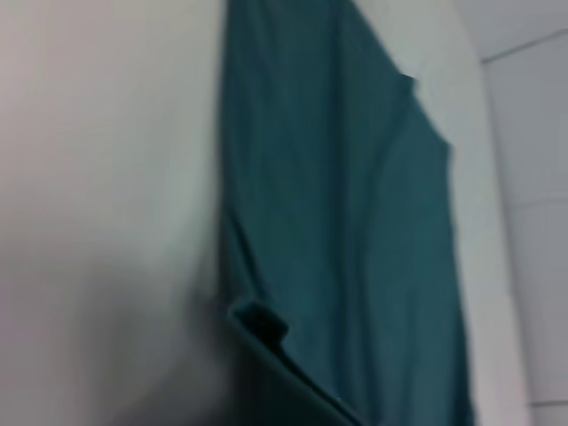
Operator: What's the 3D distance the spot at pixel 35,22 to the spot at pixel 204,216? Reply in plain English.
Robot: The distance separating the spot at pixel 35,22 and the spot at pixel 204,216 is roughly 13 cm.
Operator: From the camera, how far is the spot at pixel 204,216? Reply in plain English.
Robot: The distance from the camera to the spot at pixel 204,216 is 33 cm.
Operator: Which has more distance from the camera: the spot at pixel 376,385 or the spot at pixel 521,269? Reply in plain English.
Robot: Depth comparison of the spot at pixel 521,269 and the spot at pixel 376,385: the farther is the spot at pixel 521,269.
Operator: Range to the spot at pixel 446,303? Reply in plain English.
Robot: The spot at pixel 446,303 is at a depth of 68 cm.
Operator: What distance separates the spot at pixel 446,303 from the spot at pixel 468,267? Reply in plain English.
Robot: The direct distance between the spot at pixel 446,303 and the spot at pixel 468,267 works out to 17 cm.
Operator: Roughly how far is the spot at pixel 376,385 from the spot at pixel 388,259 in the actual scene? Reply in plain English.
Robot: distance from the spot at pixel 376,385 to the spot at pixel 388,259 is roughly 14 cm
